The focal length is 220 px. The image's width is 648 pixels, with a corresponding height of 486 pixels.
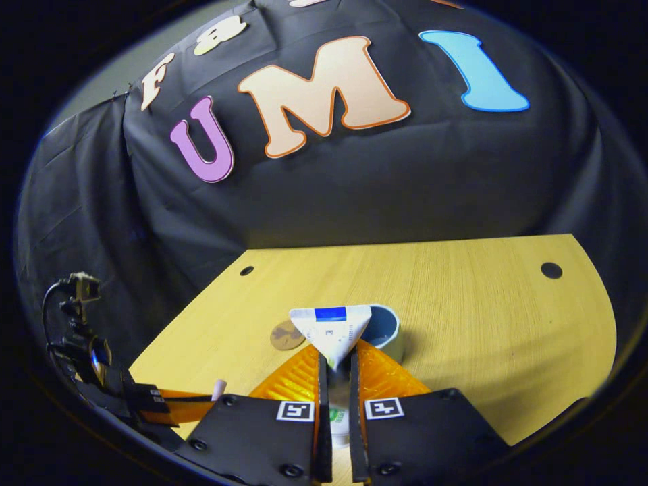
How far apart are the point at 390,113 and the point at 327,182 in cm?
24.5

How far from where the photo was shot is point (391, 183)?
45.9 centimetres

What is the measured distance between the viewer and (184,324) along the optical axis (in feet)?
1.724

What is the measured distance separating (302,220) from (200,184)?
0.401 m

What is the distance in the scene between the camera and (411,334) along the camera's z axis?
29.7cm

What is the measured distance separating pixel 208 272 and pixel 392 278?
85.0cm

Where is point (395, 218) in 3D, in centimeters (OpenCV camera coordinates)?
(17.5, -7.0, 51.1)

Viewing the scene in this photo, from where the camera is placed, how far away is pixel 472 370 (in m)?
0.192

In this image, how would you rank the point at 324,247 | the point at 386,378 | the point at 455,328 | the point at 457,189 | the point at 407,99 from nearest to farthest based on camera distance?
the point at 386,378 < the point at 455,328 < the point at 407,99 < the point at 457,189 < the point at 324,247

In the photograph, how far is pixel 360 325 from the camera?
0.120 m

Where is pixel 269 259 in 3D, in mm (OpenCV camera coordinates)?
(-186, 63, 723)

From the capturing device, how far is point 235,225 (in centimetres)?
72.7

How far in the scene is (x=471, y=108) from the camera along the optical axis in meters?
0.275

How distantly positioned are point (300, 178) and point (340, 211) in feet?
0.478

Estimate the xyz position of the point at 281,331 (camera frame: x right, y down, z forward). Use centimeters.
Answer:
(-8.7, 20.0, 40.0)

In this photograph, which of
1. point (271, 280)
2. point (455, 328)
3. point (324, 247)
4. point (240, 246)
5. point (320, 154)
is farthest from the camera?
point (240, 246)

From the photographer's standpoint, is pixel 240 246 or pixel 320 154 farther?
pixel 240 246

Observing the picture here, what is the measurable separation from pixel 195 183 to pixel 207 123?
0.874 ft

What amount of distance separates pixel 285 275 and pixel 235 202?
0.317 m

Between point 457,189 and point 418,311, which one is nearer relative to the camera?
point 418,311

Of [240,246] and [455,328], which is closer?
[455,328]

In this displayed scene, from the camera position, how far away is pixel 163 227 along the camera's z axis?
0.858 meters

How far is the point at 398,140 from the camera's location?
0.391 metres
